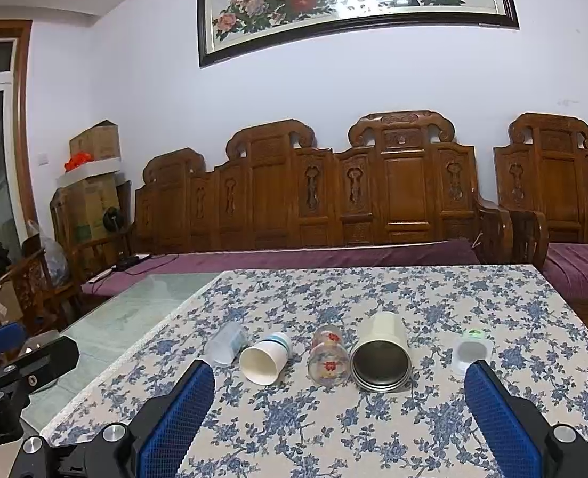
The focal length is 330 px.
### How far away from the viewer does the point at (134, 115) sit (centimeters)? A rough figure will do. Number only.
207

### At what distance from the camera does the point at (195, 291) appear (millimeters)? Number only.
978

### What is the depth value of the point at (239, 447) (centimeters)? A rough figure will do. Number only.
37

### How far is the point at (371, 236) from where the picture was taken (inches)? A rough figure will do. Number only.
61

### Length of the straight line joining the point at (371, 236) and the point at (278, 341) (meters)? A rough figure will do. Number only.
1.12

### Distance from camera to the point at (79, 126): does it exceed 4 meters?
No

